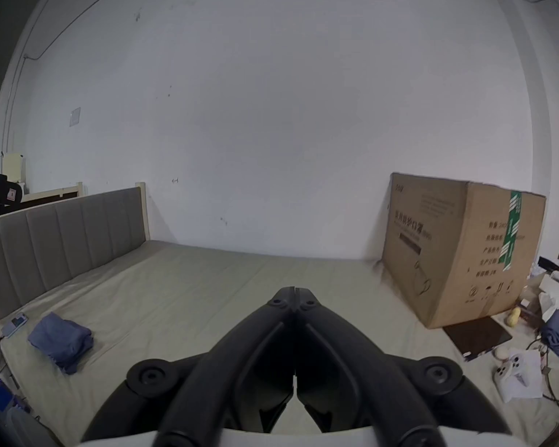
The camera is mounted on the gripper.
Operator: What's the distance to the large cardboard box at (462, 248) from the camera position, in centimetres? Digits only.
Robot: 44.2
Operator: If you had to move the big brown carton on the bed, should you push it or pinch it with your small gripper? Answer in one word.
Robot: Push
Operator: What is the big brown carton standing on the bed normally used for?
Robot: Packing and shipping goods
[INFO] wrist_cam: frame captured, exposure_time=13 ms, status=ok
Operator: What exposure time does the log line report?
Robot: 13 ms
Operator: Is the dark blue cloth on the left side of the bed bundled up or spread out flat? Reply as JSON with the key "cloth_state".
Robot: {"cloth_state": "bundled up"}
